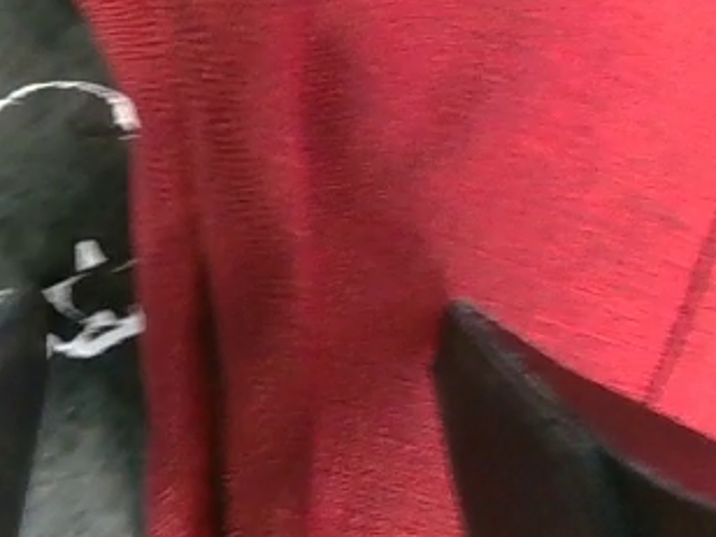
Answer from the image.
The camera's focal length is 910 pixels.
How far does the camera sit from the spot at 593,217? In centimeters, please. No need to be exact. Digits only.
17
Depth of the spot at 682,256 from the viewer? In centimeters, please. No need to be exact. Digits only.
18
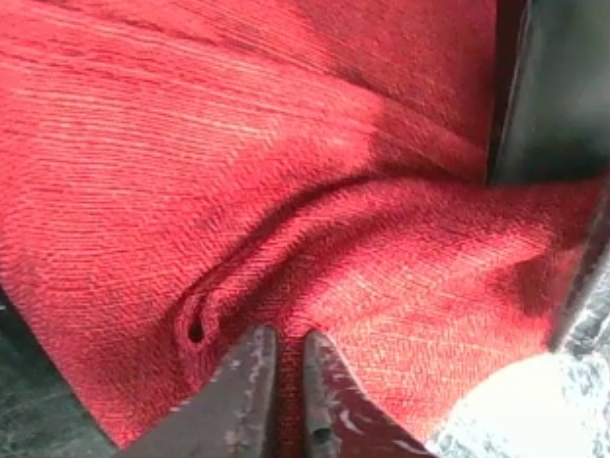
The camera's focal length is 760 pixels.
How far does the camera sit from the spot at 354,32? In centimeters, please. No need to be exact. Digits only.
16
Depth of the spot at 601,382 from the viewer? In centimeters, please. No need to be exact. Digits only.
23
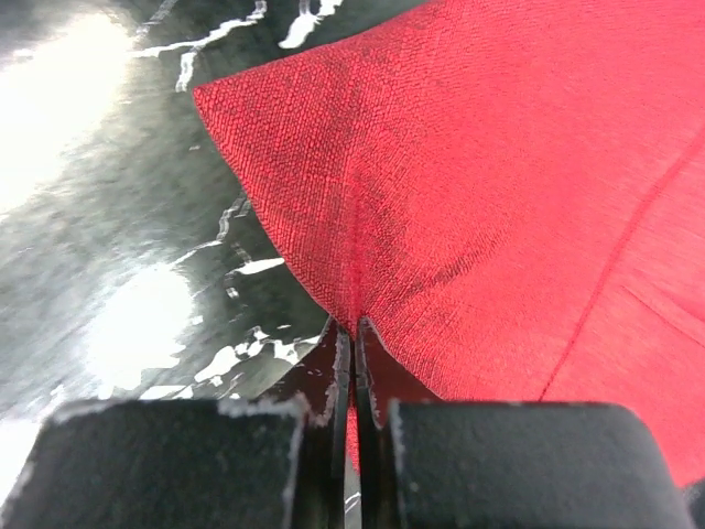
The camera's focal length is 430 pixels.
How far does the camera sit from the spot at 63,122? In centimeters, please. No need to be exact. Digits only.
11
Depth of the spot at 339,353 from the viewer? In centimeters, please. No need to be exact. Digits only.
11
